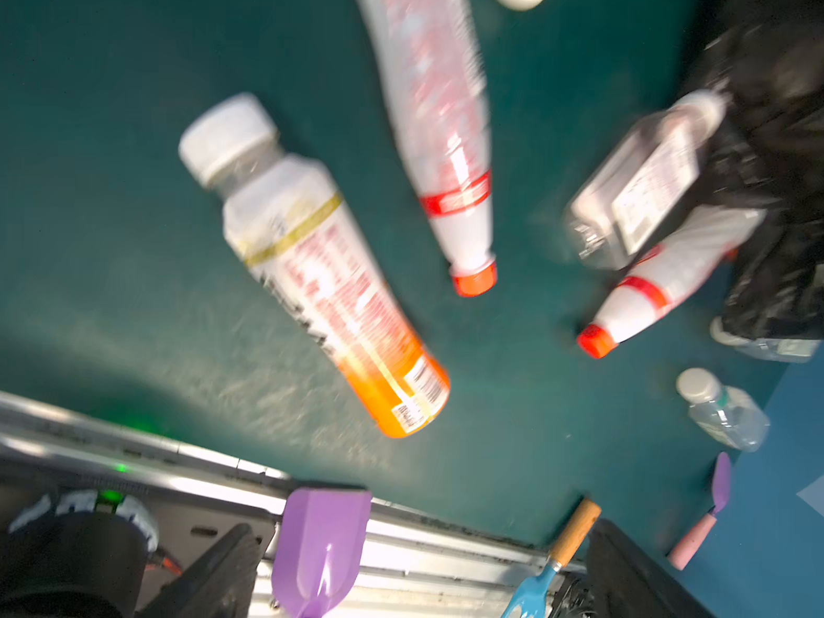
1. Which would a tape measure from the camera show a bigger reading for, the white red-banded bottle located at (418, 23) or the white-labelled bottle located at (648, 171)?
The white-labelled bottle
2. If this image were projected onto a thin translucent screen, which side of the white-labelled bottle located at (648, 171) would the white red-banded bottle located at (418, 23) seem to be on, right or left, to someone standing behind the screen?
Right
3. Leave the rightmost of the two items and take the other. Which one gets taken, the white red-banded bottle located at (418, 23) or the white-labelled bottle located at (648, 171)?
The white red-banded bottle
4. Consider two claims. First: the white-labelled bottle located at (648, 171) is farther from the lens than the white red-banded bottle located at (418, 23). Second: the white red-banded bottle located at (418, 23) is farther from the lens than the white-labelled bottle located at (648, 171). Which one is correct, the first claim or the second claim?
The first claim
